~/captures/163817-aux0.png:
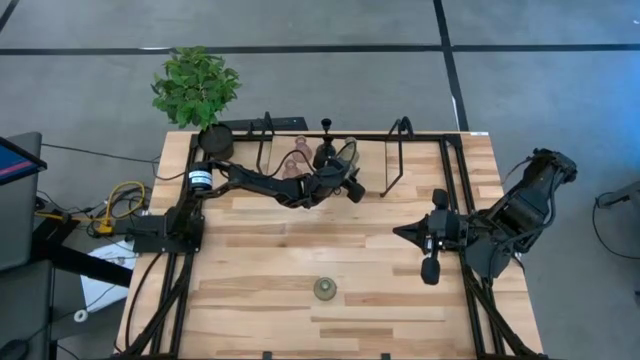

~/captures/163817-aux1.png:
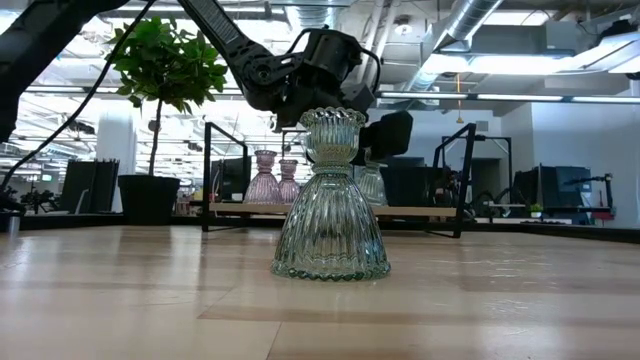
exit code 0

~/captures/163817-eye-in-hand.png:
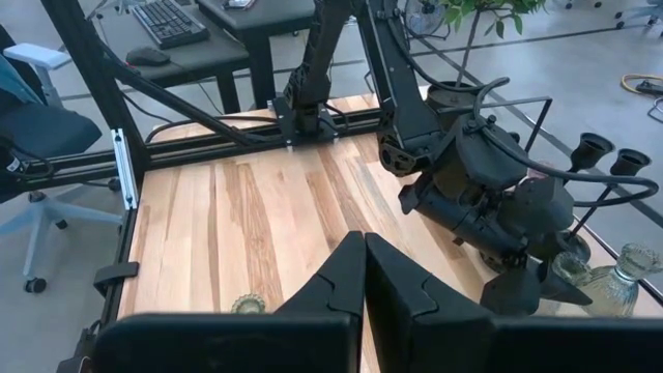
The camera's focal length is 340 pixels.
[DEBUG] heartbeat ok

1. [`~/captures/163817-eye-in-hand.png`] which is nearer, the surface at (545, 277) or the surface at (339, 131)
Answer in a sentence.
Between the surface at (545, 277) and the surface at (339, 131), the one closer to the camera is the surface at (545, 277).
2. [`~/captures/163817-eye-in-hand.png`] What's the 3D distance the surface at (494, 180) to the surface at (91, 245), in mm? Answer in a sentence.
The straight-line distance between the surface at (494, 180) and the surface at (91, 245) is 1890mm.
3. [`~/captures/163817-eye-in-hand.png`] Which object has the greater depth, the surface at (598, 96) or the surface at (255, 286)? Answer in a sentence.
As for the surface at (598, 96) and the surface at (255, 286), the farther away is the surface at (598, 96).
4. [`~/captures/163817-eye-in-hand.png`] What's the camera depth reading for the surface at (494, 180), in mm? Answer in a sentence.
The range from the camera to the surface at (494, 180) is 303mm.
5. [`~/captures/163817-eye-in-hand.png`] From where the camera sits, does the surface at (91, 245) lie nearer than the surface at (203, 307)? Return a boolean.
False
